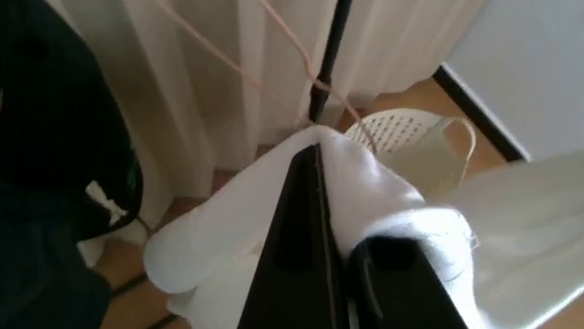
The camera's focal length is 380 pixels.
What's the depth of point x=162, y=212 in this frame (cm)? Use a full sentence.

The distance from the camera to point x=162, y=212 is 127 cm.

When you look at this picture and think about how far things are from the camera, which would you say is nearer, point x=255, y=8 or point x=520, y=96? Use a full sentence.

Point x=255, y=8 and point x=520, y=96 differ in depth, and the closer of them is point x=255, y=8.

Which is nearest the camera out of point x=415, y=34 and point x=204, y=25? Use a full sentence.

Point x=415, y=34 and point x=204, y=25 differ in depth, and the closer of them is point x=204, y=25.

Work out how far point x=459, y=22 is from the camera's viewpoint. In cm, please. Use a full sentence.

Along the camera's viewing axis, point x=459, y=22 is 139 cm out.

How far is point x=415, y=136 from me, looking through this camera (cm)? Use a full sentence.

From the lens, point x=415, y=136 is about 133 cm away.

